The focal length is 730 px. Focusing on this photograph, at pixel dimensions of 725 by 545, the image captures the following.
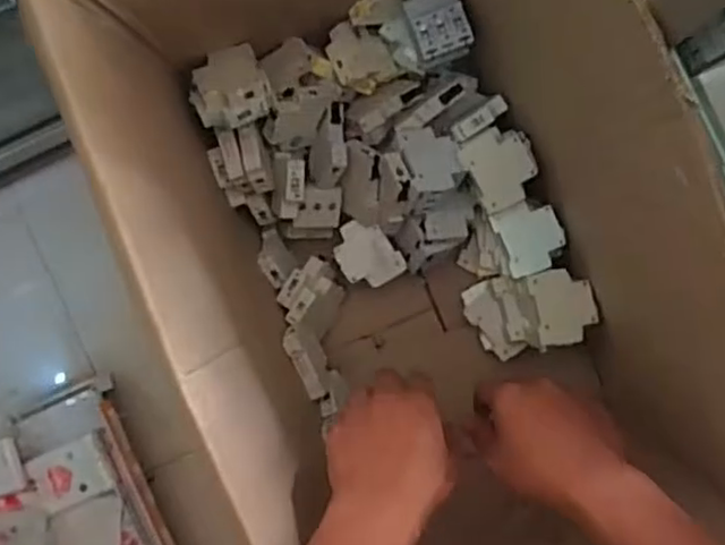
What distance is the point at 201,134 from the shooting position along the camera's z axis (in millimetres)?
770

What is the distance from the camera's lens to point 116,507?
4.053 ft

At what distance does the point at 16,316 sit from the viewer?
1850mm

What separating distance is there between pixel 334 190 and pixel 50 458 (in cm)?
78.2

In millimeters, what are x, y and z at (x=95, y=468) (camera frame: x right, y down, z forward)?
(-444, 325, 1231)

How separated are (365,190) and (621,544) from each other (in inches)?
18.92

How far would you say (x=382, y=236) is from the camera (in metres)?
0.85

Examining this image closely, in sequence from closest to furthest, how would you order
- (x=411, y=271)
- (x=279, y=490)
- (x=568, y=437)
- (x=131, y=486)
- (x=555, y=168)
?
(x=568, y=437) → (x=279, y=490) → (x=555, y=168) → (x=411, y=271) → (x=131, y=486)

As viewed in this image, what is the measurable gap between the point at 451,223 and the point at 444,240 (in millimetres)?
20

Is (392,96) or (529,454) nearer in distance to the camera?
(529,454)

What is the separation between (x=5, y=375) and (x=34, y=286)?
0.25 m

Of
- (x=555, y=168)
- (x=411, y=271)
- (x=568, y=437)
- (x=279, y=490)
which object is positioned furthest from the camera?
(x=411, y=271)

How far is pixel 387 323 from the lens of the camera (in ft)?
2.97

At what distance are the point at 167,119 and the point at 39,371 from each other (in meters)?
1.46

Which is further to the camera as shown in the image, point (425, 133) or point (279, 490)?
point (425, 133)

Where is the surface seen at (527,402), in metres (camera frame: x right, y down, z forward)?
(0.119, 0.093, 0.529)

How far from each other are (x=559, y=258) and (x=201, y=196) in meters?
0.38

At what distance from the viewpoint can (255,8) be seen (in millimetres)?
718

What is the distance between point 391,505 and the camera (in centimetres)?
45.3

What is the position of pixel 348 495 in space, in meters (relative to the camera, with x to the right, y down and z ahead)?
(-0.009, 0.143, 0.474)

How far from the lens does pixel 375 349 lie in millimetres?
906

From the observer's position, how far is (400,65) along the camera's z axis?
2.781ft

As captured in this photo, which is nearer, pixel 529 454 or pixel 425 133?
pixel 529 454
